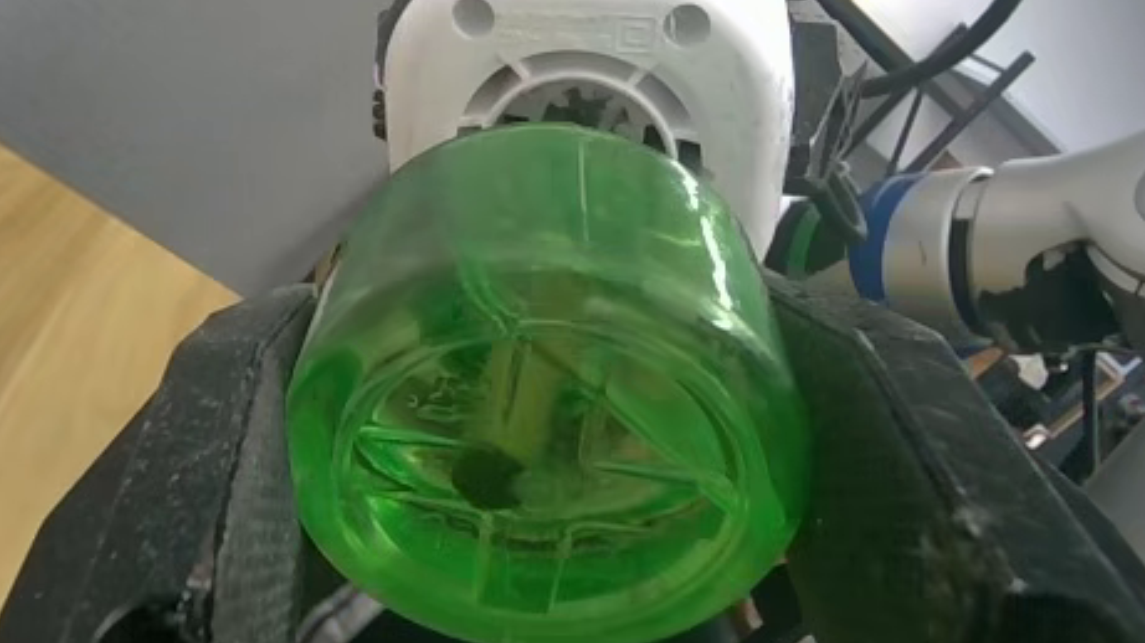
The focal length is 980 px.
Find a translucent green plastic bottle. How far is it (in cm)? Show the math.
Position in the image: (547, 425)
Opposite edges: (291, 388), (793, 388)
Size in pixels = 793 − 291 = 502 px
Real size ≈ 4.1 cm
Distance = focal length × real size ÷ size in pixels = 980 × 4.1 ÷ 502 = 8.0 cm
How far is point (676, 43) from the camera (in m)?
0.119
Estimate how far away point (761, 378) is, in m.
0.077
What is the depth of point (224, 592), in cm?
6.2
